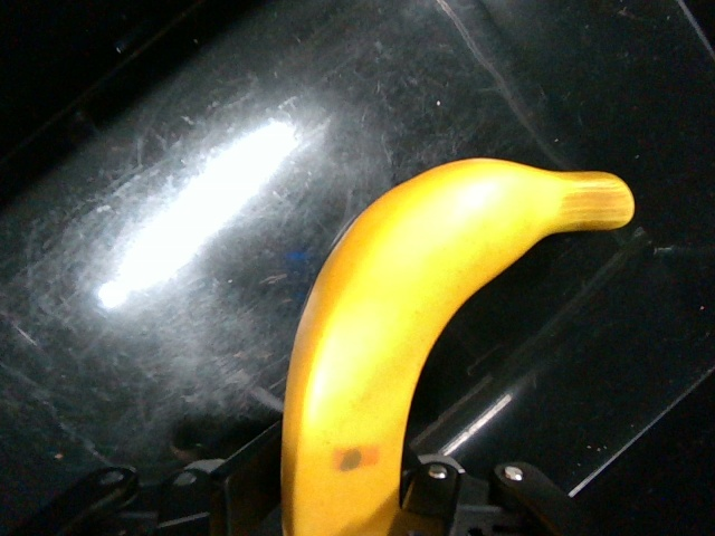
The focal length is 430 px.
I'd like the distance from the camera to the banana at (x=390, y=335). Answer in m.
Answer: 0.103 meters
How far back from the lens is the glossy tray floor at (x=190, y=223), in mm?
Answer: 141 millimeters
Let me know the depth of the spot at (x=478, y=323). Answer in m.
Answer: 0.156 meters
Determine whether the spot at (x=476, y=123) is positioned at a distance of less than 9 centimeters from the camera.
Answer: no
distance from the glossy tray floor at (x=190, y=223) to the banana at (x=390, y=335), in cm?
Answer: 7.9 centimeters
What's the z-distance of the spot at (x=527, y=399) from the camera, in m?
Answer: 0.162 meters
